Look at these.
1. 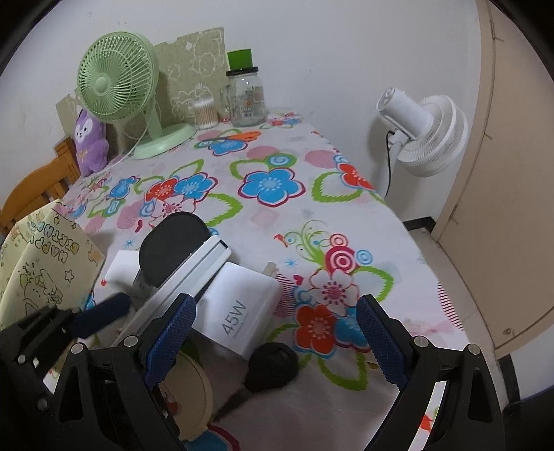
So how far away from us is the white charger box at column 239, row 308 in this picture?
About 12.9 cm.
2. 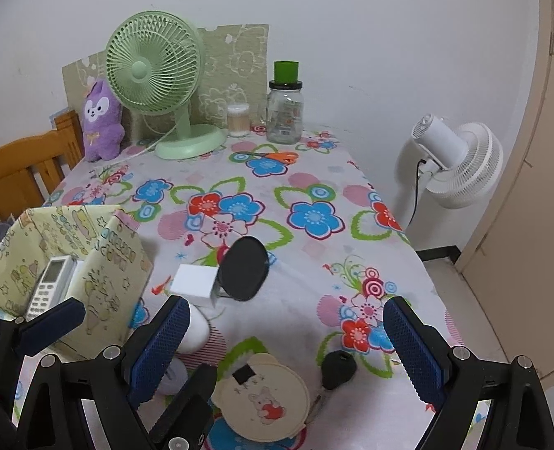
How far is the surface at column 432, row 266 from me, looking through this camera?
About 121.3 cm.
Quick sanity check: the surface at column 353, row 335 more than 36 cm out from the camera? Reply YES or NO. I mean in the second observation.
NO.
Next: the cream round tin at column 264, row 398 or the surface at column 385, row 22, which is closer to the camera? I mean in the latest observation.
The cream round tin at column 264, row 398.
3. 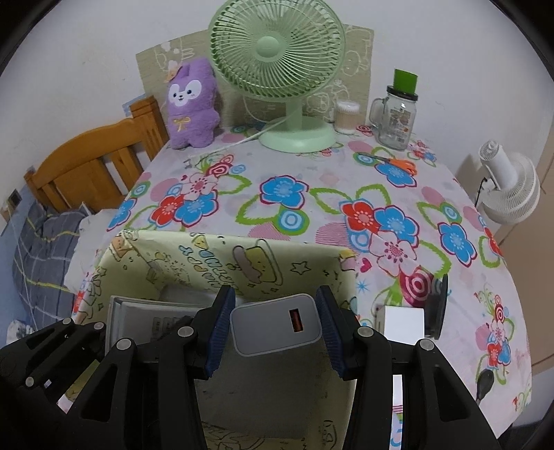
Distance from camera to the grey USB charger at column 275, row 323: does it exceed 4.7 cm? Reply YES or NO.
YES.
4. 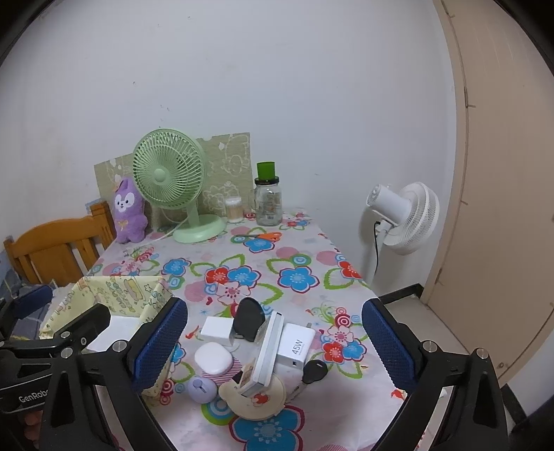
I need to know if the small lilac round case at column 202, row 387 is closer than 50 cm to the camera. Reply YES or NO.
YES.
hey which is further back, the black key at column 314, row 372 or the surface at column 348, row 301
The surface at column 348, row 301.
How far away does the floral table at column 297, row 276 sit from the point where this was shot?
About 43.3 cm.
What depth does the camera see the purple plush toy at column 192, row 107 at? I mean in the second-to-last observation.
About 38.5 cm.
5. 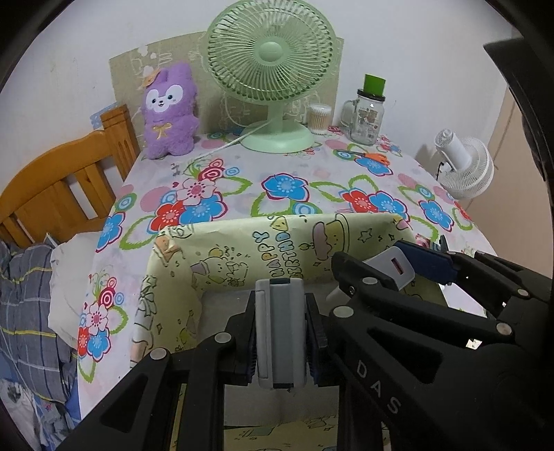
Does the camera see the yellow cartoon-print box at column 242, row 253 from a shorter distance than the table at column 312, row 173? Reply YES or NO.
YES.
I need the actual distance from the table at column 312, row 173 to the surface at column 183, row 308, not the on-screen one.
About 31.2 cm.
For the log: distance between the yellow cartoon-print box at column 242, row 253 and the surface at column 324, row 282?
About 9.2 cm.
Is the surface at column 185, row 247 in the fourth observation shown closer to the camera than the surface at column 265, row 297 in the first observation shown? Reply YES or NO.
NO.
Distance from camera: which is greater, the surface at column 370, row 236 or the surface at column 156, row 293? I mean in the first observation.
The surface at column 370, row 236.
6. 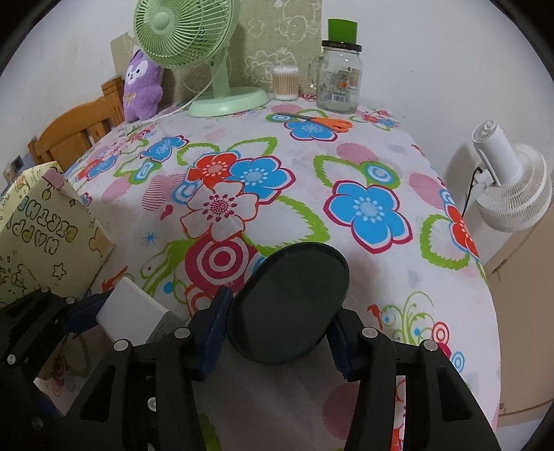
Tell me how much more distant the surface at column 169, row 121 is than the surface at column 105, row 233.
About 21.4 cm.
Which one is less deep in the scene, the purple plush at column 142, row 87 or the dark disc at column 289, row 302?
The dark disc.
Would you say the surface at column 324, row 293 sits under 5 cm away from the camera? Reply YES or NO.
NO.
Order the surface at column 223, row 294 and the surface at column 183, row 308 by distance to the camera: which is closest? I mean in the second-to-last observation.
The surface at column 183, row 308.
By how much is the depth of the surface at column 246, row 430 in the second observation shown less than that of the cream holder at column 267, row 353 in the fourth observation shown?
6.3 cm.
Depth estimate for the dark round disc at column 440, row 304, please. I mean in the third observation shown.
About 15.6 cm.
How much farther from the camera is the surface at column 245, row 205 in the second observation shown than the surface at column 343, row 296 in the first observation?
23.5 cm.
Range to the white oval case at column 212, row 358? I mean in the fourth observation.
About 24.2 cm.
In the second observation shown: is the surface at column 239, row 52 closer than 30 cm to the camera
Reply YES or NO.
NO.
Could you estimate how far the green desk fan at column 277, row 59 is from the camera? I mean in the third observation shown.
About 22.9 cm.
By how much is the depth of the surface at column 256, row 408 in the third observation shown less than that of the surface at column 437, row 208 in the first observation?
84.6 cm.
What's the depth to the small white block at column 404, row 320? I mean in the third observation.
About 16.5 cm.
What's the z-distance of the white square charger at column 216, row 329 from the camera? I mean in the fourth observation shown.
About 28.4 cm.
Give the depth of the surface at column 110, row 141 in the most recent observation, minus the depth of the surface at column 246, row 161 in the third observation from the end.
-36.9 cm.
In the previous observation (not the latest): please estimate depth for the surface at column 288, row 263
About 18.2 cm.
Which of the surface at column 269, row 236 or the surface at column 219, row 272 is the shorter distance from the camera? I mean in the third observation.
The surface at column 219, row 272.
